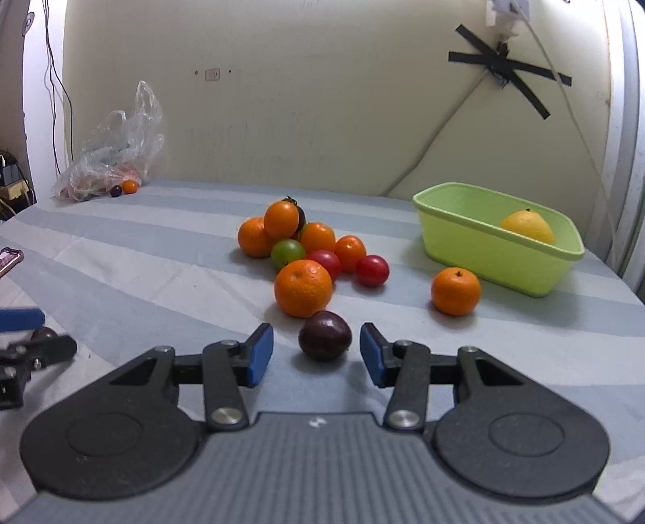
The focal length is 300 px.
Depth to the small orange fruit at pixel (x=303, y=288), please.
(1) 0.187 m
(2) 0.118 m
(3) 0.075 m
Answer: 1
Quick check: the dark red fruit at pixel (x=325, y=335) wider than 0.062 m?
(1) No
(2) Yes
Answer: 1
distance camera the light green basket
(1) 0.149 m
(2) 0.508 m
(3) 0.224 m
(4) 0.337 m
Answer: 3
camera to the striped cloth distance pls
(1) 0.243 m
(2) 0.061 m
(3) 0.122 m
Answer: 1
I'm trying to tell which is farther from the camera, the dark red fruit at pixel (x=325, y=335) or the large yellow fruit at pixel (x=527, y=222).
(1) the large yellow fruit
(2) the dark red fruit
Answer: 1
